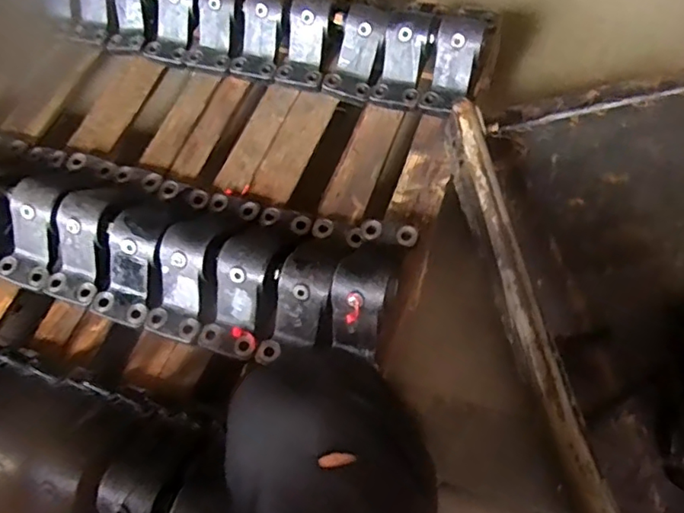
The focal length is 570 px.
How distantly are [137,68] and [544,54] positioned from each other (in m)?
0.763

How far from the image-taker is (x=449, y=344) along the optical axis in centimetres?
85.9

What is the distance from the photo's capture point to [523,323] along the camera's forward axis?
1.983 feet

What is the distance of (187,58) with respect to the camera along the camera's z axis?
1.030m

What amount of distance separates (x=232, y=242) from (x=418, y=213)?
0.271 m

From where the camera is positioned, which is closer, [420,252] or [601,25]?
[420,252]

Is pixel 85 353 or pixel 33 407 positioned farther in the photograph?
pixel 85 353

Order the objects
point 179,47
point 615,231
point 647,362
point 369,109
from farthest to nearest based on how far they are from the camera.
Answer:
point 179,47 → point 369,109 → point 615,231 → point 647,362

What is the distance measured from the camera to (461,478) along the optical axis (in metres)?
0.785

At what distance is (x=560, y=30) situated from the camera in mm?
1120

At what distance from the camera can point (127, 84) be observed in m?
1.008

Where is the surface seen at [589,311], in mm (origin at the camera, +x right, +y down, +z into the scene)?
(303, 67, 682)

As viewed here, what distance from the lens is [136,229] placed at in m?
0.766

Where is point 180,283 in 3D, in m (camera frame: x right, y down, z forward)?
(-0.215, 0.036, 0.771)

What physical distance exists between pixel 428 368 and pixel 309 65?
1.782ft

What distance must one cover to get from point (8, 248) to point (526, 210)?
74.8 centimetres

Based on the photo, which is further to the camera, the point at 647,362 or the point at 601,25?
the point at 601,25

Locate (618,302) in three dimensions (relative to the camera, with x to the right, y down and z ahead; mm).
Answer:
(339, 56, 684)

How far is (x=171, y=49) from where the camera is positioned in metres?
1.030

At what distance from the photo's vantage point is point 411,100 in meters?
0.911

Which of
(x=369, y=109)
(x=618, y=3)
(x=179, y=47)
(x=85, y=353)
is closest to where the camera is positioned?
(x=85, y=353)

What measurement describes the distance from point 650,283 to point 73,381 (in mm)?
710

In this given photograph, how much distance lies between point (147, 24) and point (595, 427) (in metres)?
0.980
